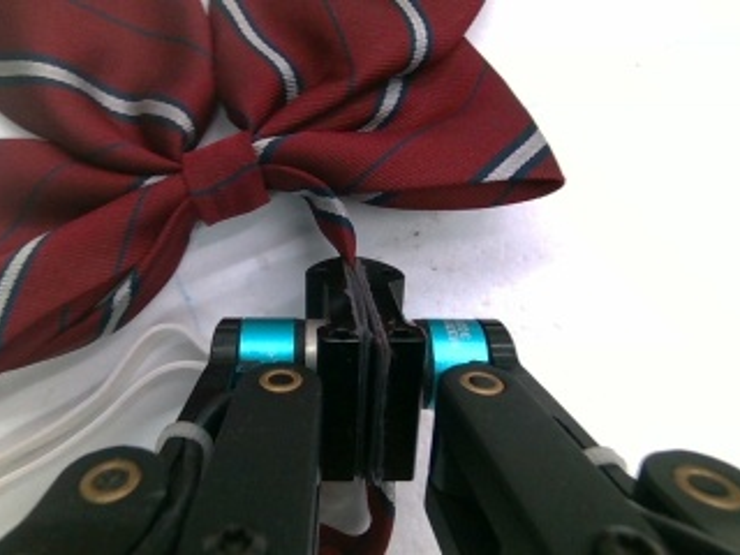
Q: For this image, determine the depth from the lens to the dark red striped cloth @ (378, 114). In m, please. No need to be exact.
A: About 0.11 m.
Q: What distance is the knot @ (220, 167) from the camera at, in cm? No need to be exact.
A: It's roughly 11 cm from the lens.
